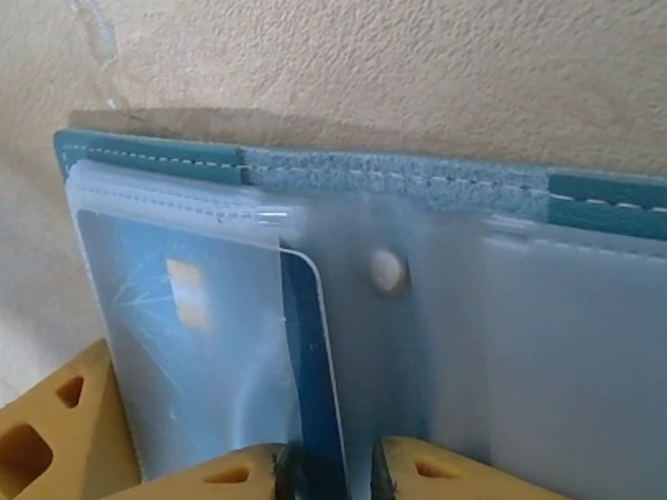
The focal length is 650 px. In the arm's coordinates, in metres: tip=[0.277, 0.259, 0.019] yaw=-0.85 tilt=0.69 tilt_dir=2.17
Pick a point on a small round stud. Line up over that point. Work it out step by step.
Small round stud: at (384, 272)
Spot straight below the gripper: (344, 460)
Error right in the image ≈ 0.004 m
Error up in the image ≈ 0.031 m
Image right, in the arm's axes = (cos(yaw), sin(yaw)) = (cos(-0.85), sin(-0.85)) = (0.660, -0.751)
Image up, in the arm's axes = (-sin(yaw), cos(yaw)) = (0.751, 0.660)
Move = error right × image right + error up × image up = 0.004 × (0.660, -0.751) + 0.031 × (0.751, 0.660) = (0.026, 0.017) m
New position = tip + move = (0.277, 0.259) + (0.026, 0.017) = (0.303, 0.276) m
Length of the move = √(0.026² + 0.017²) = 0.031 m
Lined up before moving (within 0.02 m)? 0.031 ≥ 0.02, so no
